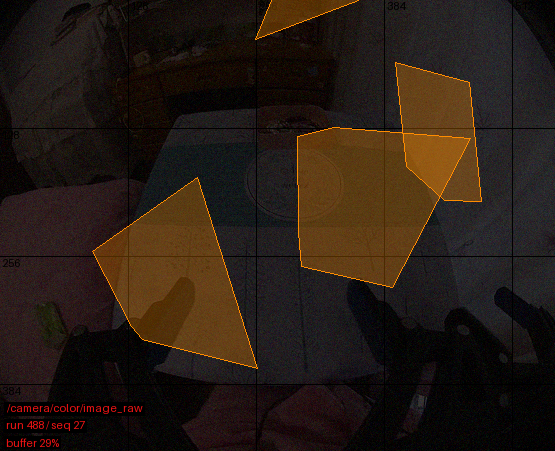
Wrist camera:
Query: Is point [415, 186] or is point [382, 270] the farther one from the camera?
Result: Point [415, 186]
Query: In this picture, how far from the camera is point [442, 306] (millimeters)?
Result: 289 mm
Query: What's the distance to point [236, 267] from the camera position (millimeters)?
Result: 344 mm
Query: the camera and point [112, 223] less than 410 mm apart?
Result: No
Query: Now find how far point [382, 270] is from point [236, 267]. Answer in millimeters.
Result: 257 mm
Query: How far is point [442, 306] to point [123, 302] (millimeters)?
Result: 607 mm
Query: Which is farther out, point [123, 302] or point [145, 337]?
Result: Point [123, 302]
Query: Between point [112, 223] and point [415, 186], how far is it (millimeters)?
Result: 886 mm
